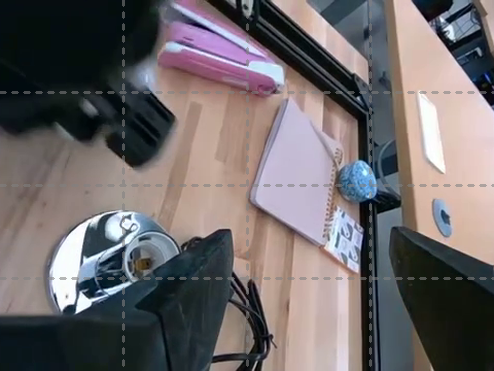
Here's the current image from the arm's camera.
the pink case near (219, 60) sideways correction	Left by 0.080 m.
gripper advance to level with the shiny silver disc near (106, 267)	0.130 m.
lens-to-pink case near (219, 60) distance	0.382 m.
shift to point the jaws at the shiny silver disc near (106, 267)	Left by 0.150 m, then down by 0.099 m.
